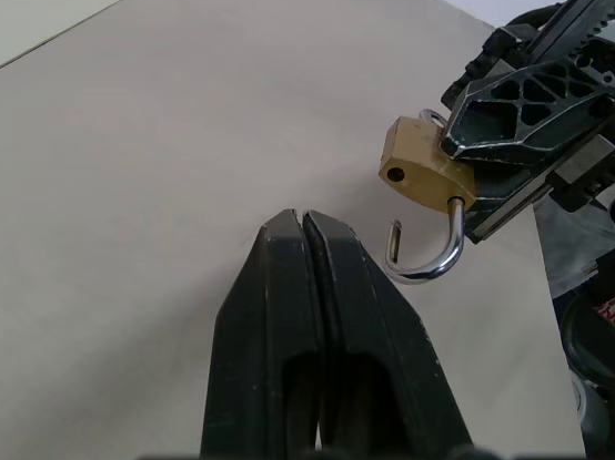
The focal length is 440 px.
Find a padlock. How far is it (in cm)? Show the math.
Pixel: (422, 165)
Edges: (388, 133), (471, 203)
Size in the image = sqrt((471 - 388)^2 + (203 - 133)^2) = 109 px
Real size ≈ 2.9 cm
Depth = focal length * real size / size in the image = 440 * 2.9 / 109 = 11.7 cm
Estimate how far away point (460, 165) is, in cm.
12.0
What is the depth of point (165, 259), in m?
0.201
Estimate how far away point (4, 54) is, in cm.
22.8
